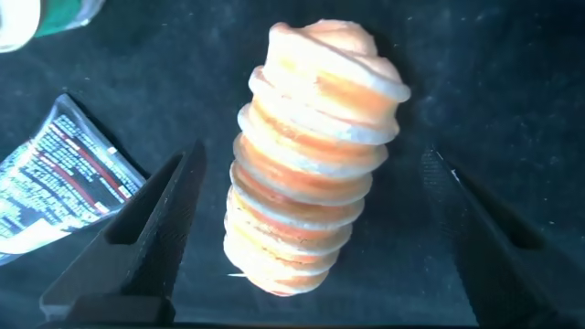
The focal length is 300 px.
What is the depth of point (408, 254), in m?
0.179
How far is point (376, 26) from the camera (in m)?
0.110
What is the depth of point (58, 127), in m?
0.161
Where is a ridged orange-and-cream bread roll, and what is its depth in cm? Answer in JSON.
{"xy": [317, 122], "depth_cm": 10.1}
